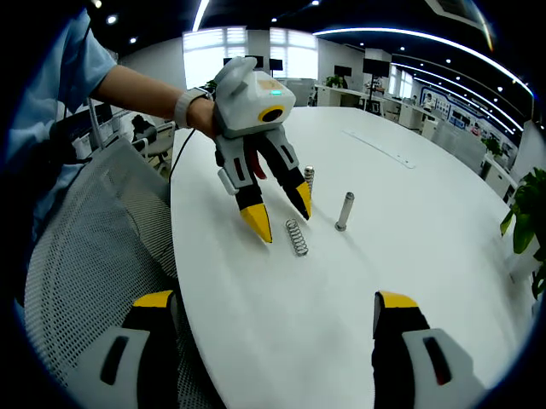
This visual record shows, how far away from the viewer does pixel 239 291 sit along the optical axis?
0.181 m

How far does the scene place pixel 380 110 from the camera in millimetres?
3050

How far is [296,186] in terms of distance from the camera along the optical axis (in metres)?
0.222

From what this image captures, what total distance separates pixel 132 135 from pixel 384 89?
4.675 m

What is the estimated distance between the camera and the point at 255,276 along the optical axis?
0.643ft

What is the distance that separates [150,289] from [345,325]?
0.245 meters

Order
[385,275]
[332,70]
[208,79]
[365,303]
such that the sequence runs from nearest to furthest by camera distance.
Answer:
[365,303]
[385,275]
[208,79]
[332,70]

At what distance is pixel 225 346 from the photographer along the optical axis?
13.4cm

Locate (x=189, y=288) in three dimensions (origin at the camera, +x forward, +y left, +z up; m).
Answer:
(0.180, 0.102, -0.092)

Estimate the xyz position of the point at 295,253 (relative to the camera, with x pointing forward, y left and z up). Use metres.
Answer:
(0.220, -0.024, -0.054)

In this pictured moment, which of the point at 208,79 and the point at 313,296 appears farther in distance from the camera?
the point at 208,79

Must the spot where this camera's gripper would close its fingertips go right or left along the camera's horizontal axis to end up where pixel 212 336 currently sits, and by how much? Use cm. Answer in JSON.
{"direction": "left", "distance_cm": 6.8}

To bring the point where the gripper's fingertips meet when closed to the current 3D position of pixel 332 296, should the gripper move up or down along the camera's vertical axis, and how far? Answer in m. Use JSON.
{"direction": "down", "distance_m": 0.033}

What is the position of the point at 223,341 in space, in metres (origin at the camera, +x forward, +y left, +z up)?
(0.138, 0.052, -0.130)

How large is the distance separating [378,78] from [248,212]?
436.7cm

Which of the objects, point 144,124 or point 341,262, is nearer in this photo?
point 341,262

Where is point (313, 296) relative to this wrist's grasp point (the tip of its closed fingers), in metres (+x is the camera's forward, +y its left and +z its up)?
(0.050, -0.036, -0.032)

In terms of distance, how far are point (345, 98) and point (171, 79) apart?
13.375 feet

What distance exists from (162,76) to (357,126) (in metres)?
4.522

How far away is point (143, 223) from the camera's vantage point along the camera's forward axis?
258mm

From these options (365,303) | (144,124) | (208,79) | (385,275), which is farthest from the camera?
(208,79)

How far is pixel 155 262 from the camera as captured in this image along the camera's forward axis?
229mm

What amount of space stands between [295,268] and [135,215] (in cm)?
28.4

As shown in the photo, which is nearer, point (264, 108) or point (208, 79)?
point (264, 108)

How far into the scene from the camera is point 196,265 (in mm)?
204

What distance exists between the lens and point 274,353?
0.131 metres

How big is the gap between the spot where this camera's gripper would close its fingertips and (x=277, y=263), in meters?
0.084
